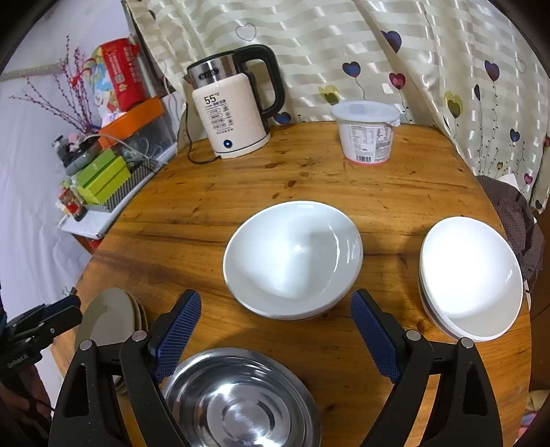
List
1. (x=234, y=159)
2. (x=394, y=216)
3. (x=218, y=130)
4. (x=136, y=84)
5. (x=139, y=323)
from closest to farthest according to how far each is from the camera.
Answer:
(x=139, y=323), (x=394, y=216), (x=218, y=130), (x=234, y=159), (x=136, y=84)

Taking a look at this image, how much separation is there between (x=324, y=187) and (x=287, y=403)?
27.4 centimetres

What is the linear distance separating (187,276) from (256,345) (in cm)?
13.0

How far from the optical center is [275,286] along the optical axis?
19.6cm

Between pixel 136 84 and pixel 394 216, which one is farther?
pixel 136 84

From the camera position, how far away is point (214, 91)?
33.9cm

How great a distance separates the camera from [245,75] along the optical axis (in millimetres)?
346

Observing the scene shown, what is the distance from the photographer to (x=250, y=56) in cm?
31.9

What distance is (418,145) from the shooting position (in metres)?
0.333

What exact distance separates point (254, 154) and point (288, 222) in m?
0.290

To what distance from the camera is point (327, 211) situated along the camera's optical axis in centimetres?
18.3

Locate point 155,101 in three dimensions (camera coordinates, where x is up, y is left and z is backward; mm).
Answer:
(476, 428, -563)

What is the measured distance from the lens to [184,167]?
1.637ft

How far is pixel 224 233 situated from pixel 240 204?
61mm

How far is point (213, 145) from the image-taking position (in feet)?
1.470

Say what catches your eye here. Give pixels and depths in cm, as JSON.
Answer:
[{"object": "wide white ceramic bowl", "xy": [292, 258], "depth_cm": 20.4}, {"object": "round wooden table", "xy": [241, 179], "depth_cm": 37.6}, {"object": "white electric kettle", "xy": [234, 113], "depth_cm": 38.0}, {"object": "round steel bowl", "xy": [241, 402], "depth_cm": 13.6}]

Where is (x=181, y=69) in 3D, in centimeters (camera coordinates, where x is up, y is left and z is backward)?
(47.4, 27.0, -43.0)

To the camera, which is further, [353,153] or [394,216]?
[353,153]
